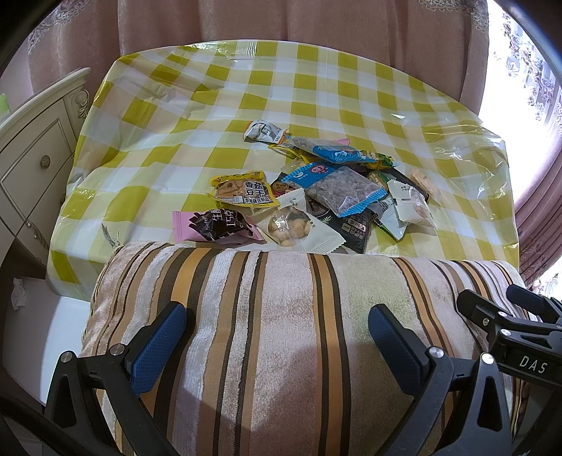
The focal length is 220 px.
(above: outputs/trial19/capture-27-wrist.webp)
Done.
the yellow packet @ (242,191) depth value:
0.228 m
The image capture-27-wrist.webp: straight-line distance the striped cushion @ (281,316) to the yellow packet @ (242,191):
0.157 m
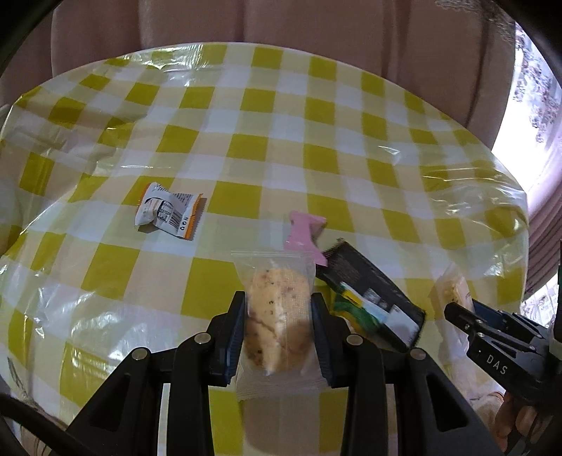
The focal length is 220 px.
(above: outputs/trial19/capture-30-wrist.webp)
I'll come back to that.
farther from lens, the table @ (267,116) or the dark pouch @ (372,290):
the table
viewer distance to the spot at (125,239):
0.182 m
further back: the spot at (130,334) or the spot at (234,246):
the spot at (234,246)
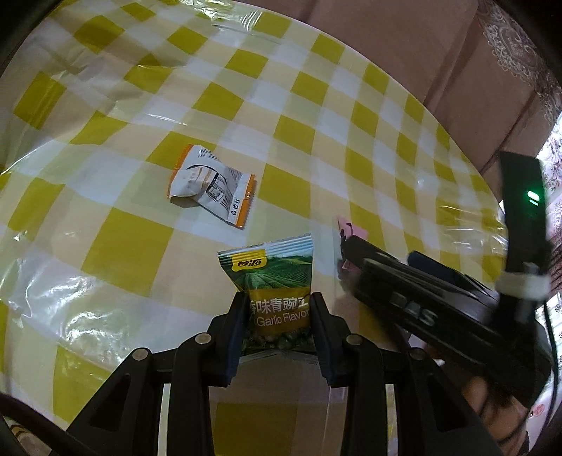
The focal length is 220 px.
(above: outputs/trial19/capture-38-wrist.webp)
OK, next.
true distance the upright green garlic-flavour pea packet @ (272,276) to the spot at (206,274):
0.056 m
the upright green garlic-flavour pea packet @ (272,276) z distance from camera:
0.110 m
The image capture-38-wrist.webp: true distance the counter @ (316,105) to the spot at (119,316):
0.362 m
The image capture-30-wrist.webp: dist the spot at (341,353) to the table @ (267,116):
0.360 m
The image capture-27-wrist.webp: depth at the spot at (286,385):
0.081 m
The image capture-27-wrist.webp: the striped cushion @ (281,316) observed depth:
0.106 m
